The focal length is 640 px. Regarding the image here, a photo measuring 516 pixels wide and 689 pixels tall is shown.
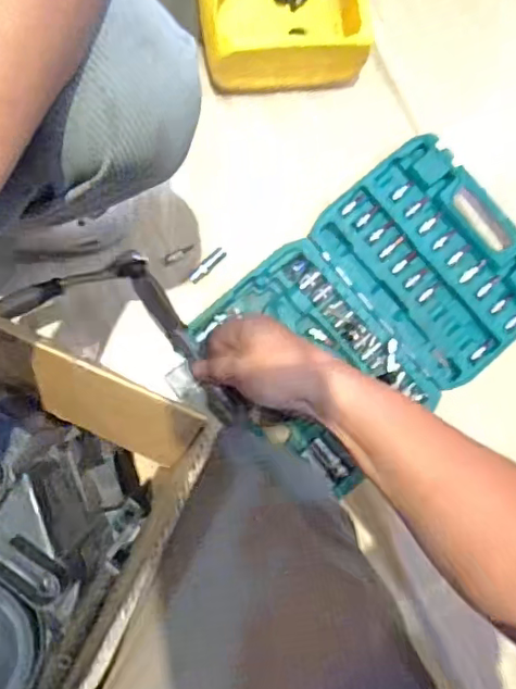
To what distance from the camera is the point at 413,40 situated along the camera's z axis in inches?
31.62

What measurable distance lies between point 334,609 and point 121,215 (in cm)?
44.5

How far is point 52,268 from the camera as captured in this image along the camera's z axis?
706mm

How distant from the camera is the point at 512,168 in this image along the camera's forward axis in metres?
0.79

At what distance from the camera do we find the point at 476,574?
407 millimetres

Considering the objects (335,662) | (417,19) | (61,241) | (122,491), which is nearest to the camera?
(335,662)

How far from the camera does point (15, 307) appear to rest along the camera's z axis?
0.60m

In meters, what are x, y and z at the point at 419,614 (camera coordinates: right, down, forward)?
(0.178, 0.299, 0.725)

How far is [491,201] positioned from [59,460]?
58.4 centimetres

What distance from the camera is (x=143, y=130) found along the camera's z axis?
315 millimetres

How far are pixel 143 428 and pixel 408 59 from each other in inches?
23.85

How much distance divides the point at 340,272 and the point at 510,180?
247 millimetres

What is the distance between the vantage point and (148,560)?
0.53 m

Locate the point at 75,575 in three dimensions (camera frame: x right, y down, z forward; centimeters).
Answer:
(-11.3, 14.3, 39.1)

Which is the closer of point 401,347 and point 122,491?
point 122,491

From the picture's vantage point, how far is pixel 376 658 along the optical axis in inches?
18.18

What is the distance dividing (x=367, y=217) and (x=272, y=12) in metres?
0.28

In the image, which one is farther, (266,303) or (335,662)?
(266,303)

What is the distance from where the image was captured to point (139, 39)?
0.30 meters

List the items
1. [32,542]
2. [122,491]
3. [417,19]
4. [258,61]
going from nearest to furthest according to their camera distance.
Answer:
[32,542] < [122,491] < [258,61] < [417,19]

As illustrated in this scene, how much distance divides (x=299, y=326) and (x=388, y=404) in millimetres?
286

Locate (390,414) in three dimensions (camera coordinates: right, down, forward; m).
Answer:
(0.090, 0.048, 0.445)

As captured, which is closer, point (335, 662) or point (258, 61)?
point (335, 662)
